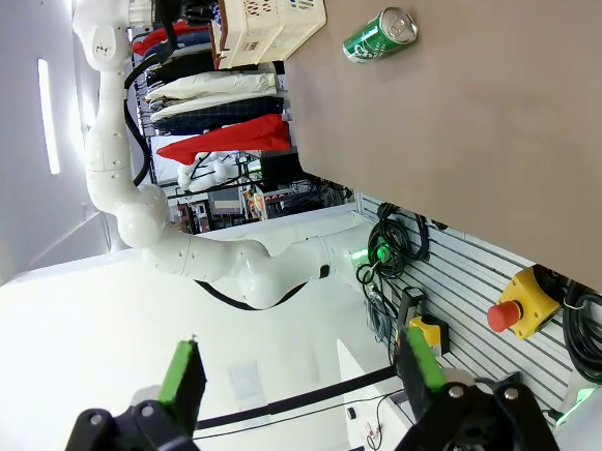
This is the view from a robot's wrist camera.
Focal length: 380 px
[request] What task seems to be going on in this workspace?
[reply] A robot seems to be set up to handle items on a table, but no clear action is under way yet.
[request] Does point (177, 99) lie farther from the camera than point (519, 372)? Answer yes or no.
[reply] yes
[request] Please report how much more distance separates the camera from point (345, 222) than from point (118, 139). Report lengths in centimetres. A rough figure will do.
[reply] 148
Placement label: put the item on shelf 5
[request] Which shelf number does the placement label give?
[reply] Shelf 5
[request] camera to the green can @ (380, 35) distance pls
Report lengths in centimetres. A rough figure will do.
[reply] 41
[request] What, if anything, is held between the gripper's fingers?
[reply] Nothing
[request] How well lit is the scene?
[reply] The scene is brightly lit, with the white wall looking especially bright.
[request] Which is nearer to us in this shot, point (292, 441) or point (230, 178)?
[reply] point (292, 441)
